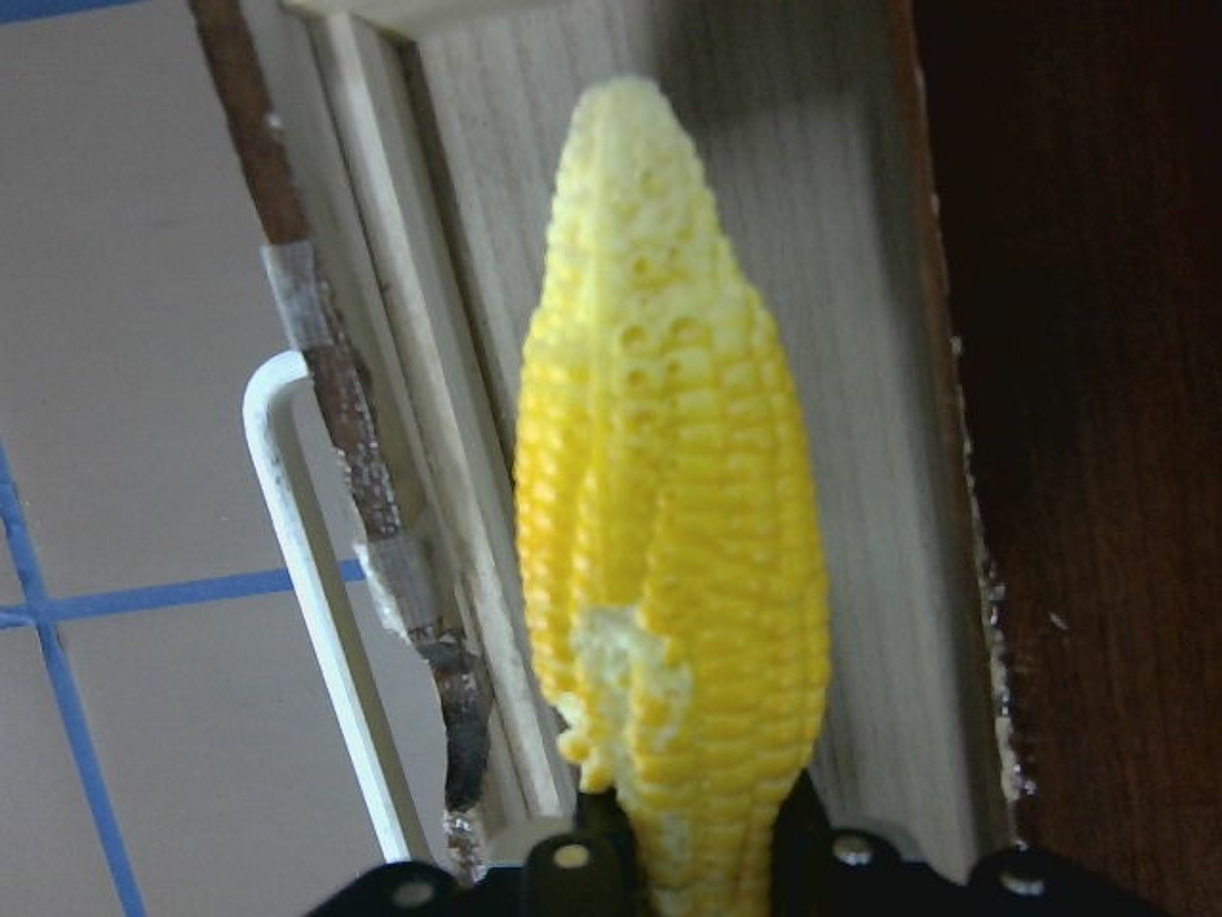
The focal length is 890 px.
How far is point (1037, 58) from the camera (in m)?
0.142
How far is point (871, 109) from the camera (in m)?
0.167
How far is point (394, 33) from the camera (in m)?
0.171
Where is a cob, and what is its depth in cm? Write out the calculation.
Pixel: (669, 574)
Opposite edges: (515, 502), (815, 495)
Span in pixels = sqrt((815 - 515)^2 + (502 - 495)^2) = 300 px
True span ≈ 4.2 cm
Distance = focal length * true span / span in pixels = 890 * 4.2 / 300 = 12.5 cm
